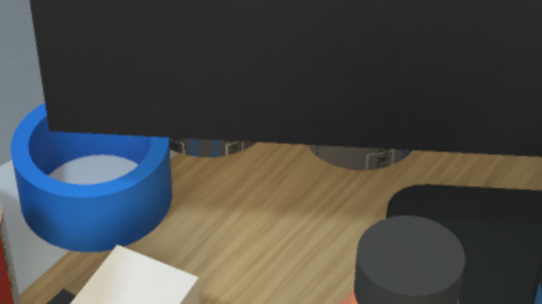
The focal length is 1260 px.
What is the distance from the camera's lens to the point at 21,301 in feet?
2.44

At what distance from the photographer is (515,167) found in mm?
829

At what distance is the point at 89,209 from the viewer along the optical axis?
74.6cm

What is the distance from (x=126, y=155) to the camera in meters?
0.83

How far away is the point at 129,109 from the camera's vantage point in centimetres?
66.0

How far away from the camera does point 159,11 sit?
0.61 m

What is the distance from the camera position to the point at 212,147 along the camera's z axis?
2.688 feet

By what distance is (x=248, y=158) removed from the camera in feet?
2.74

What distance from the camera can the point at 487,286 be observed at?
0.74m
